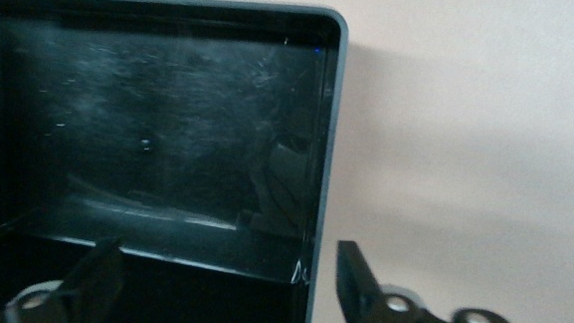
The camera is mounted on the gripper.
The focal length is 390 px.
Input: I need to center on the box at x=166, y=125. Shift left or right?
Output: Left
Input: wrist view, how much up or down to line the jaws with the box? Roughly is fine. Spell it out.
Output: Up: three centimetres
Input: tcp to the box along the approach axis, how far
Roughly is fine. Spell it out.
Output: Sixteen centimetres
